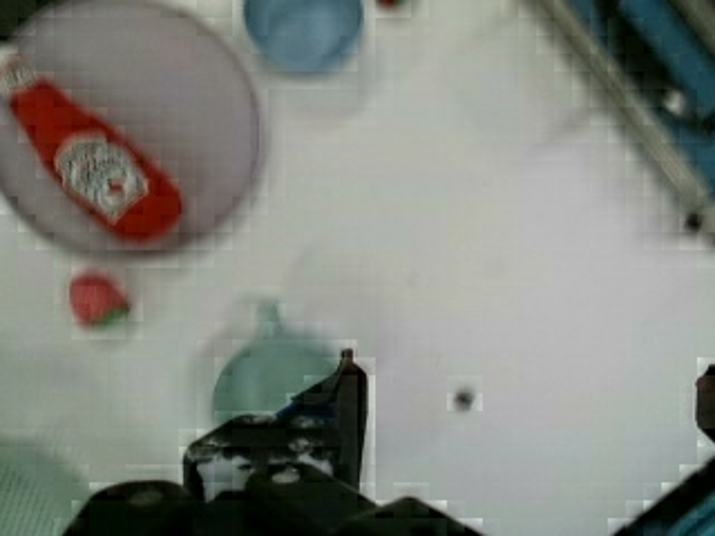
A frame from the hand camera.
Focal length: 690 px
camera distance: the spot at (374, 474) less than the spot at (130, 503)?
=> No
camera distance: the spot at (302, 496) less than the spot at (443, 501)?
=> Yes
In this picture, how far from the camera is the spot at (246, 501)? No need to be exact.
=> 0.10 m
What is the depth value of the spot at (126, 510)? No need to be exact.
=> 0.09 m
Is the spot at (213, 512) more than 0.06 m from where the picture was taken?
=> Yes
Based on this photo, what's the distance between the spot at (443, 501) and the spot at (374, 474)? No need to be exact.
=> 0.06 m
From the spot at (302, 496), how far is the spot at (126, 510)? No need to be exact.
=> 0.02 m
